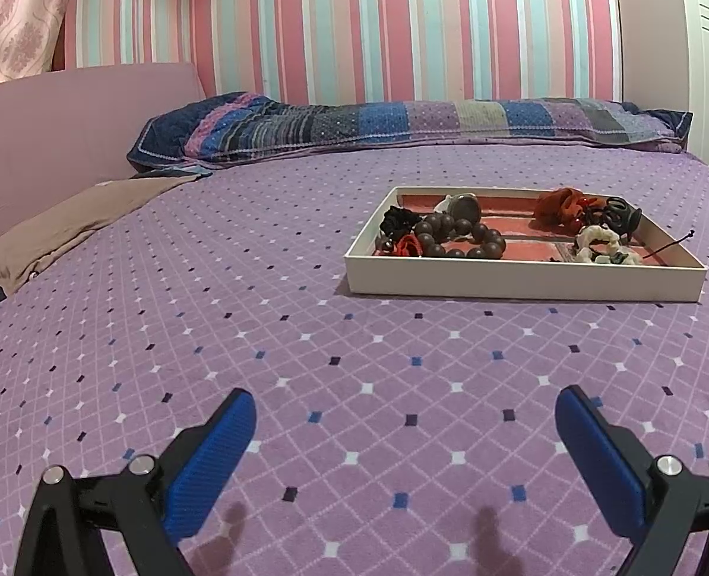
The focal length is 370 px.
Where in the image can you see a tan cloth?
(64, 230)

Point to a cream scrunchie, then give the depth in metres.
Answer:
[605, 247], 0.303 metres

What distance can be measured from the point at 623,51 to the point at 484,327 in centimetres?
202.2

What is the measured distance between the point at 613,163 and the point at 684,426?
0.90 metres

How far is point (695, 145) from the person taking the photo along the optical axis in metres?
0.89

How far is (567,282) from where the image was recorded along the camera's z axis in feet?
0.84

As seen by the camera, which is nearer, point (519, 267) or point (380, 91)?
point (519, 267)

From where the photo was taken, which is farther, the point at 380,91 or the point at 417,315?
the point at 380,91

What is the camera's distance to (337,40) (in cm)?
152.2

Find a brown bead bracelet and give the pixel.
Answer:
(462, 241)

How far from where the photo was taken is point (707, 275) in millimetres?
258

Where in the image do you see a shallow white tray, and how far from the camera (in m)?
(521, 286), 0.269 m

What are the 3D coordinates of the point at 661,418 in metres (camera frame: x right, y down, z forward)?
(0.166, 0.075, 0.139)

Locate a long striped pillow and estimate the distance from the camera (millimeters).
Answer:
[403, 126], 1091 millimeters

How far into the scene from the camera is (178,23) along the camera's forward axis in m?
1.51

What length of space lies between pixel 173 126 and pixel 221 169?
389mm

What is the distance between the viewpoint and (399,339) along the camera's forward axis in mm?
253

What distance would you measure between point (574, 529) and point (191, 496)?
145mm

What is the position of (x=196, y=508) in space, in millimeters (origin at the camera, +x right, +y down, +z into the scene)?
(-40, 52, 71)

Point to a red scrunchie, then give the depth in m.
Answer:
[560,206], 0.378 m

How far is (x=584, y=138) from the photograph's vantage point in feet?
3.27

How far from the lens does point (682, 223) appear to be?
379 mm

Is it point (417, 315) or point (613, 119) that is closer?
point (417, 315)
